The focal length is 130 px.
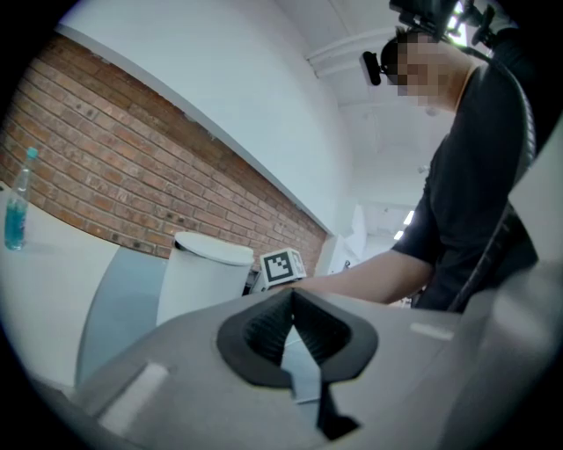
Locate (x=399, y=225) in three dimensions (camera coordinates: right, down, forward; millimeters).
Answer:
(4022, 132, 3811)

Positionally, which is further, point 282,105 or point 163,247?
point 282,105

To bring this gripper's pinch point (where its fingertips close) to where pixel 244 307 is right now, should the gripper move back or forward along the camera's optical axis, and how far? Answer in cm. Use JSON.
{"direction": "back", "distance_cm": 3.6}

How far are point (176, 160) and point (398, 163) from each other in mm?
2860

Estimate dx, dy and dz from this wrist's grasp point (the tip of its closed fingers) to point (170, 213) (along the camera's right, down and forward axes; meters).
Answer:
(-0.547, -0.094, 0.393)

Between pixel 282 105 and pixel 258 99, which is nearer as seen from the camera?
pixel 258 99

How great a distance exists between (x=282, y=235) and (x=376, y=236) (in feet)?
17.768

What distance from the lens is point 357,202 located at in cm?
199.7

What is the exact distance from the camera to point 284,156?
0.847 m

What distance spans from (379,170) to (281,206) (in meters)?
2.015

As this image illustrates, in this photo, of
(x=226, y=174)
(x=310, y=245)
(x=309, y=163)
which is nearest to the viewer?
(x=226, y=174)

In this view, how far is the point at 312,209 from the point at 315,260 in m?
0.915

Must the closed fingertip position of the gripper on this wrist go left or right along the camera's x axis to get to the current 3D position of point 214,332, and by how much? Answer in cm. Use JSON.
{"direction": "left", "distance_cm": 4.2}

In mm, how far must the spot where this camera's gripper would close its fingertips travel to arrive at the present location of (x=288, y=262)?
143

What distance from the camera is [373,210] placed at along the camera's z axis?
12.296ft

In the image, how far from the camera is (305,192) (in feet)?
3.678

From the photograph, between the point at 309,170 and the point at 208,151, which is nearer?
the point at 208,151

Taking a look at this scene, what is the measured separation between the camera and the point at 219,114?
1.526ft

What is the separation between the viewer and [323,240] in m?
1.950

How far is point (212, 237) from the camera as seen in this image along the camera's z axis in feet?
2.265

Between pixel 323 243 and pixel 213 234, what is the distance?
1634 mm

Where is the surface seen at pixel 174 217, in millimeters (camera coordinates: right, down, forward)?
(-528, -20, 521)

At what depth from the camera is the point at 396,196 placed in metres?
1.659

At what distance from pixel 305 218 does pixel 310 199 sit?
0.980 ft

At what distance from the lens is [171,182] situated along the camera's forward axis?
0.483m

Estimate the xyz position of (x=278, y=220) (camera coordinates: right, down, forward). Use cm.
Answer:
(-6.0, -1.3, 110.6)

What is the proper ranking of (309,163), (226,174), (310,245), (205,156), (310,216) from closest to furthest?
1. (205,156)
2. (226,174)
3. (309,163)
4. (310,216)
5. (310,245)
